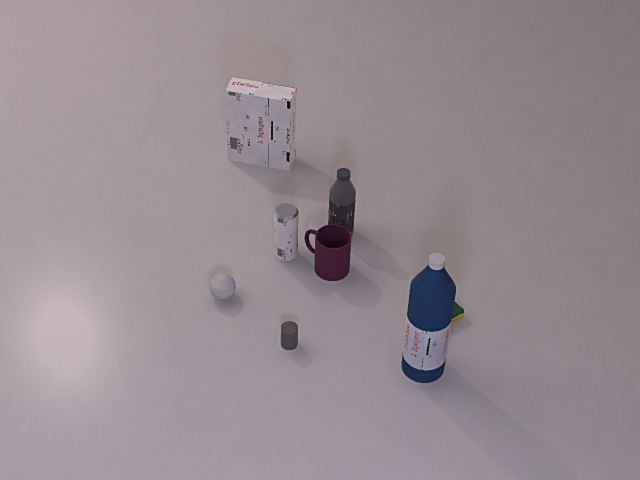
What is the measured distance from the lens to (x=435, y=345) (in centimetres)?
231.9

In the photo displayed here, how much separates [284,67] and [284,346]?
99.4 cm

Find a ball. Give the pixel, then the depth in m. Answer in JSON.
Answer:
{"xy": [222, 286], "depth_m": 2.509}

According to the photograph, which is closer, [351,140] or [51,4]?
[351,140]

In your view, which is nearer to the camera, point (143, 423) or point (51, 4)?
point (143, 423)

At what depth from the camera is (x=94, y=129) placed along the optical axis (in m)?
2.958

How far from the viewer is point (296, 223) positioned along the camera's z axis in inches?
101.17

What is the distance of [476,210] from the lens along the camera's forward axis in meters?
2.776

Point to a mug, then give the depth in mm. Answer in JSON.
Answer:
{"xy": [331, 251], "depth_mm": 2534}

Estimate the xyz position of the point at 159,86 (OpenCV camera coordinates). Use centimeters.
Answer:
(-41.9, -40.1, 309.4)

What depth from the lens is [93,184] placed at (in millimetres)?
2808

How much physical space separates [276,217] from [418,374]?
1.527ft

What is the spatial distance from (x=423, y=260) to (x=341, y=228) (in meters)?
0.209

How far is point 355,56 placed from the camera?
10.546 feet

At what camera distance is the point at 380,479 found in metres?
2.224

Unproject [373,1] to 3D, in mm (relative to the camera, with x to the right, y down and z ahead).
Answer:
(154, -687, 3415)

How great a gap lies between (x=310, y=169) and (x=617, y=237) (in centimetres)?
74.0

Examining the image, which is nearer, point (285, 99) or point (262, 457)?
point (262, 457)

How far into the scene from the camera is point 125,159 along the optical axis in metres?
2.877
